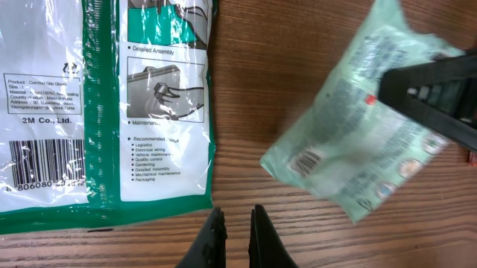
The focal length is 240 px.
Q: If the photo is rotated 180 degrees, on which side of the barcode near (47, 159) does the wipes pack near (353, 149) appear, right or left?
A: left
Q: With the origin at the barcode near (47, 159) and x increasing to the left in the image, is the wipes pack near (353, 149)'s x coordinate positive or negative?
A: negative
